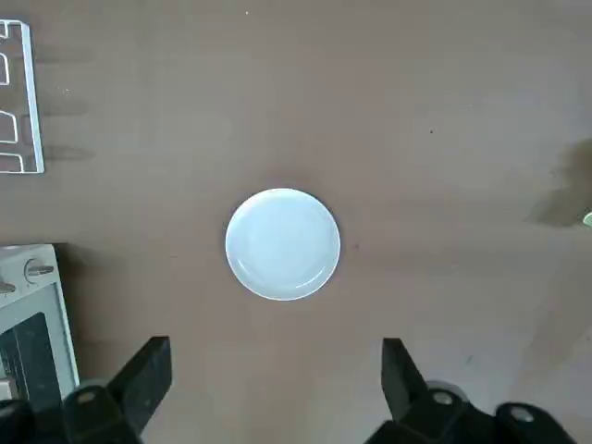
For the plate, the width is 7.4 inches.
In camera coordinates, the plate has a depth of 23.1 inches.
